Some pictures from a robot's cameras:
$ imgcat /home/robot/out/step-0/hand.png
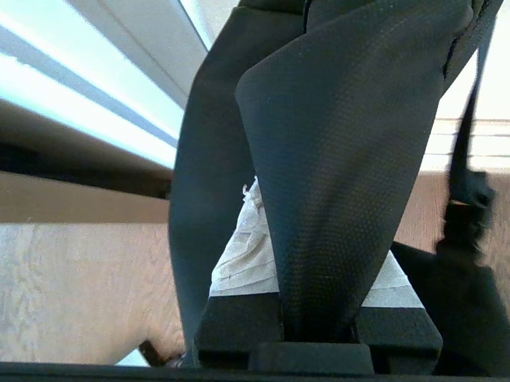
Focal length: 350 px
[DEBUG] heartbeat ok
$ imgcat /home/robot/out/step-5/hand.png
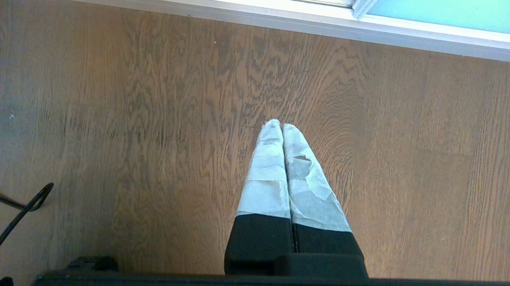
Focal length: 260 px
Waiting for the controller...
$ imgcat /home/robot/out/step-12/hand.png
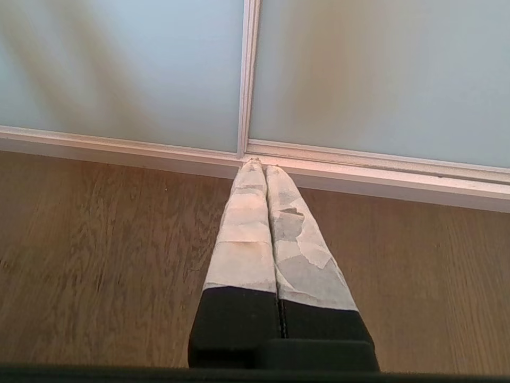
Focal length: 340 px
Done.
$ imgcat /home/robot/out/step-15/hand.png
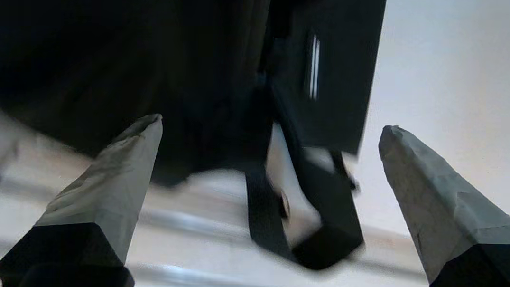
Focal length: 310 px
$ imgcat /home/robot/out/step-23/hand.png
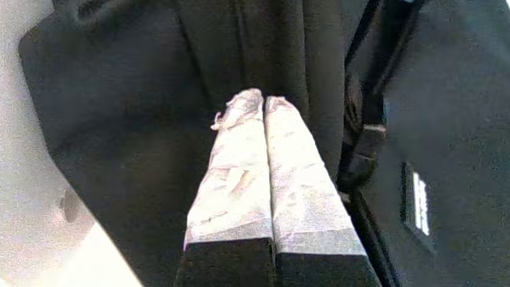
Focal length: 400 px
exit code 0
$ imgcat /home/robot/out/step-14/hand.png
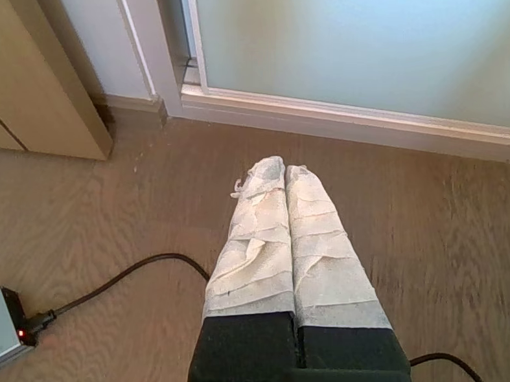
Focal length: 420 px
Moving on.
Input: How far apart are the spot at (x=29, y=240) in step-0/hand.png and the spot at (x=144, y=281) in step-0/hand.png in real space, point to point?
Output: About 303 mm
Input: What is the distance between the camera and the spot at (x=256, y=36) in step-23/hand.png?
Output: About 134 mm
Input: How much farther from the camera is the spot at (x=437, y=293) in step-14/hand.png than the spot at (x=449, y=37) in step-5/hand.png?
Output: 220 mm
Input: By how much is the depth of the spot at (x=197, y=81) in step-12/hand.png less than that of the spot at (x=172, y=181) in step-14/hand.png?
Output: 225 mm
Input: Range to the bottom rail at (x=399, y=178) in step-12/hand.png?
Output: About 744 mm
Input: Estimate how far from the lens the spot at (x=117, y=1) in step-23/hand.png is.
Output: About 128 mm
